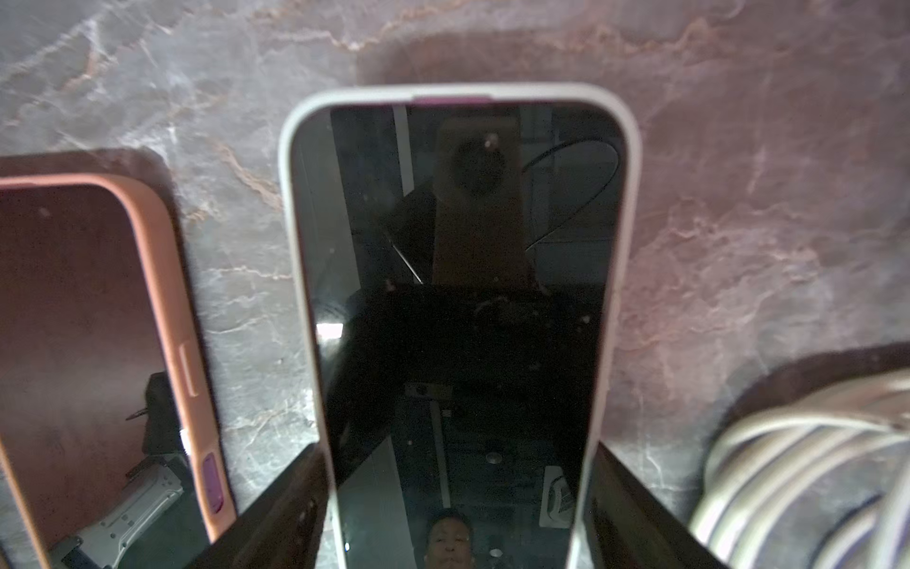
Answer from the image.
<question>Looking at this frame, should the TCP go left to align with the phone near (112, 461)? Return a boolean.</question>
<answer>True</answer>
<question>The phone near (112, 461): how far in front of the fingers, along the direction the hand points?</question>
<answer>0.012m</answer>
